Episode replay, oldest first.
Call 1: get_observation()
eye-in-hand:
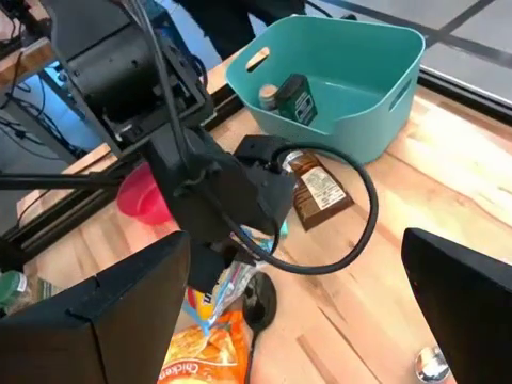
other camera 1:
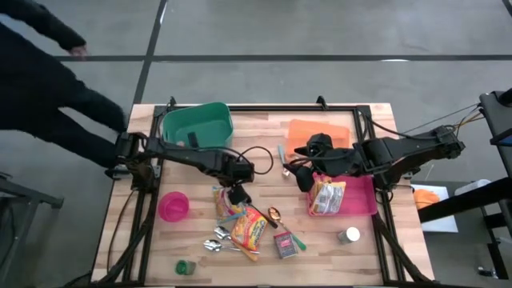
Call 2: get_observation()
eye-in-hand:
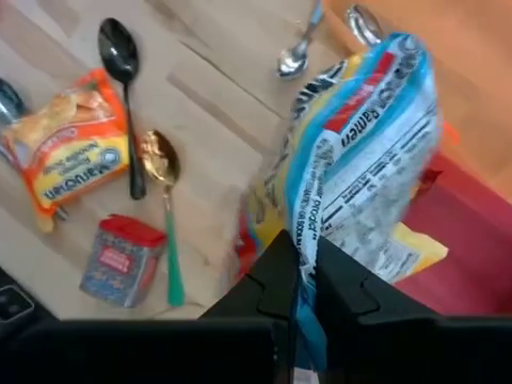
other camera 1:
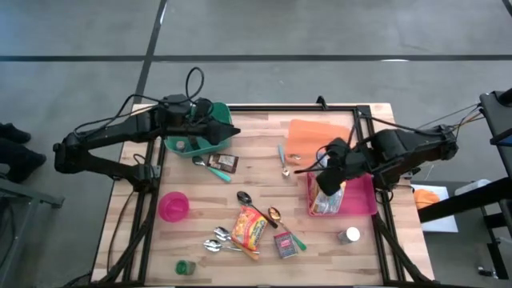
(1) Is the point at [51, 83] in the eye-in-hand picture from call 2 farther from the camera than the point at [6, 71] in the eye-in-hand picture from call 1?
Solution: no
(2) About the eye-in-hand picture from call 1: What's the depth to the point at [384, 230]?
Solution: 43.6cm
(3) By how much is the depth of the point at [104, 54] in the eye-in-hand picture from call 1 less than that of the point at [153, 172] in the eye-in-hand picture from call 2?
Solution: 16.0cm
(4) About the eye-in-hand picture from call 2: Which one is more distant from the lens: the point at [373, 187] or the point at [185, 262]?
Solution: the point at [185, 262]
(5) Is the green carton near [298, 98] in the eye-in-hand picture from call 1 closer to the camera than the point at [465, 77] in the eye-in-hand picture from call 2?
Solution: no
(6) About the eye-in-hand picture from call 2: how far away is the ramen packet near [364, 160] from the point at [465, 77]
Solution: 29.7cm
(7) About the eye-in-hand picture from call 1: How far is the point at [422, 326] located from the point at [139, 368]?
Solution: 36.2cm
